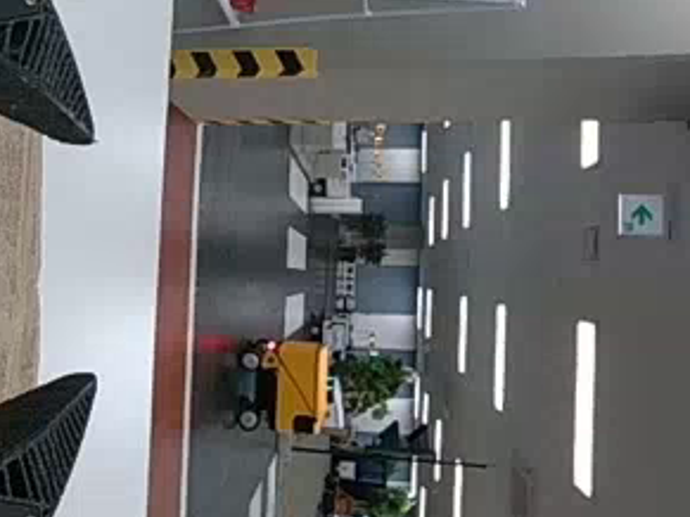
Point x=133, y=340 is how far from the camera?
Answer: Somewhere near 51.8 centimetres.
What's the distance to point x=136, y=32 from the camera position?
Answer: About 49.1 centimetres from the camera.
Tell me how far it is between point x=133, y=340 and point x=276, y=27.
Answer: 193.5 centimetres
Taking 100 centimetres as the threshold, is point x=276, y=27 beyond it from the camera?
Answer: yep
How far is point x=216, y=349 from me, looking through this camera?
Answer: Estimated at 381.6 centimetres.
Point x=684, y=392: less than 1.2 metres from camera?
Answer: nope
